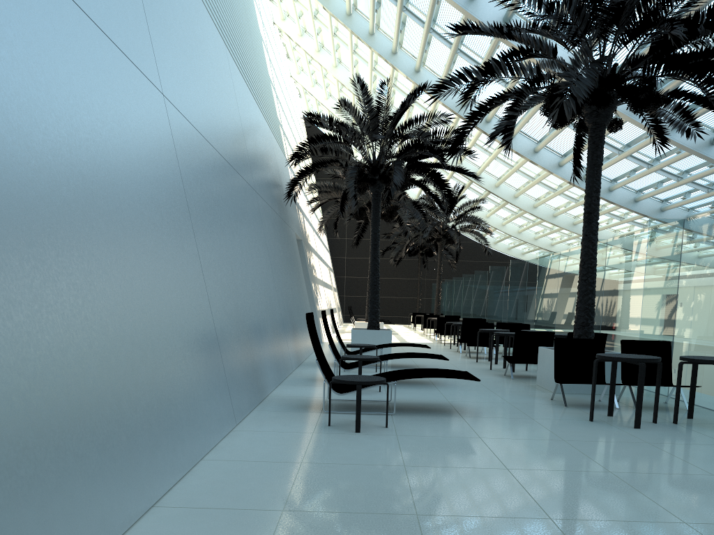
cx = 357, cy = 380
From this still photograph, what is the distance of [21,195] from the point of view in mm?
2904

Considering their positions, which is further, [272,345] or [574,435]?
[272,345]

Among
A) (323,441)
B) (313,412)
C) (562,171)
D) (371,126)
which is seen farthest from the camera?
(562,171)

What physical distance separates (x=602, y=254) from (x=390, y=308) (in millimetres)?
28240

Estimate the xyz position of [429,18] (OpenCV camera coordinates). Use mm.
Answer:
(1951, -9798, 16436)

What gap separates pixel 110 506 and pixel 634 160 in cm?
1866

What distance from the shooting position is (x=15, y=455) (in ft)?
8.11

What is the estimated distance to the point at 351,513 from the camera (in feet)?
12.2

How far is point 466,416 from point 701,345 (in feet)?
12.4

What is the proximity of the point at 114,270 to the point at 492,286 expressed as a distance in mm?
17689

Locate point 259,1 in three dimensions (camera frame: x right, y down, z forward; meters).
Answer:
(-3.23, -12.53, 20.05)

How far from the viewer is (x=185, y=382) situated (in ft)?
15.9

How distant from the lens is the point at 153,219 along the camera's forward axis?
15.8 ft

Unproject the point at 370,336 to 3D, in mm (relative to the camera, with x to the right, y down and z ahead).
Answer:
(333, -1072, 14896)

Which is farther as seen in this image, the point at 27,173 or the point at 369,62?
the point at 369,62

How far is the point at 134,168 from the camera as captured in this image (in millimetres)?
4581

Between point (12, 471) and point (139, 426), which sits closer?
point (12, 471)

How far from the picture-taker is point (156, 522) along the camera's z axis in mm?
3473

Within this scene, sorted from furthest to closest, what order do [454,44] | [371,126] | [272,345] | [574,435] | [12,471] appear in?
1. [454,44]
2. [371,126]
3. [272,345]
4. [574,435]
5. [12,471]

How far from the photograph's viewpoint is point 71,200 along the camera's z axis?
3421 millimetres

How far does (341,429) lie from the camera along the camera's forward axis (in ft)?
20.3

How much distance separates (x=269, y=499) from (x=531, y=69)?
8241 mm

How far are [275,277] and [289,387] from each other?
2929mm
